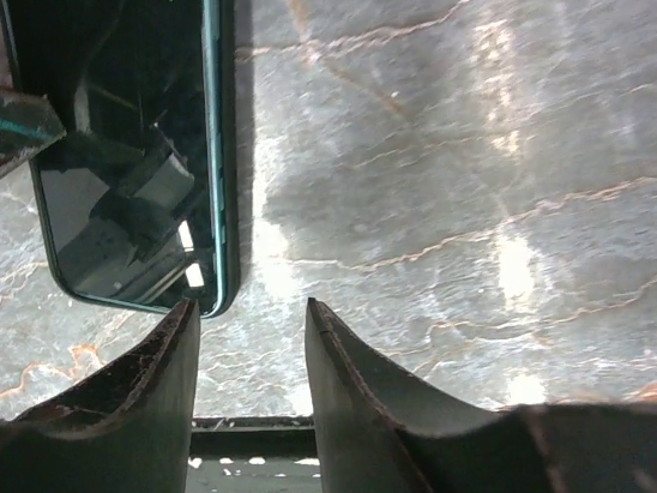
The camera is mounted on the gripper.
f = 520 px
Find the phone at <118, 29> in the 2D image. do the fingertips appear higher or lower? lower
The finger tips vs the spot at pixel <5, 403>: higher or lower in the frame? higher
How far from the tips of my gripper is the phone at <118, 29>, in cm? 9.6cm
